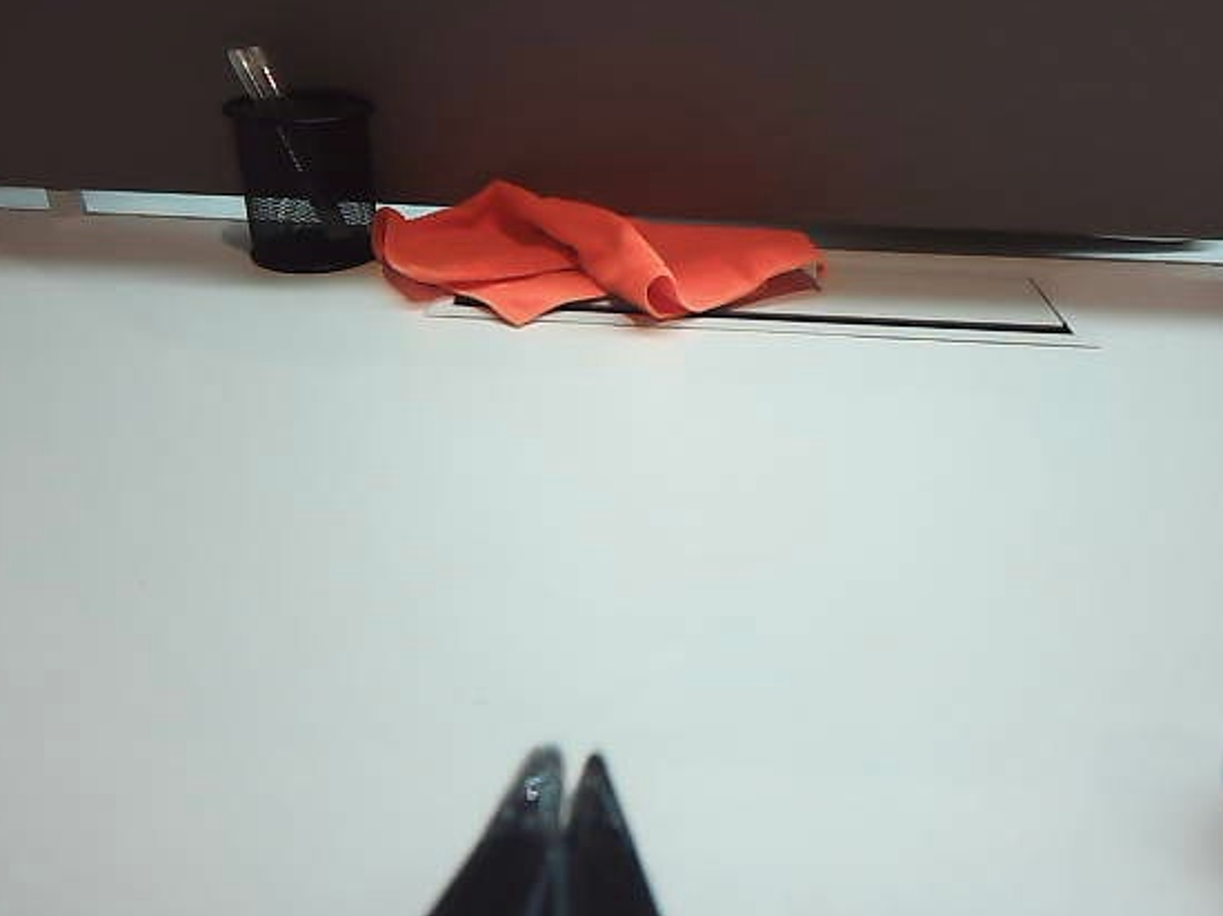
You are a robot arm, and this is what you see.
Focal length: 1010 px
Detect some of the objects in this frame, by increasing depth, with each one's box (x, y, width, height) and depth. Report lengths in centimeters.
1. black mesh pen holder: [225, 89, 151, 184]; 64.0 cm
2. red cloth: [374, 180, 447, 145]; 66.8 cm

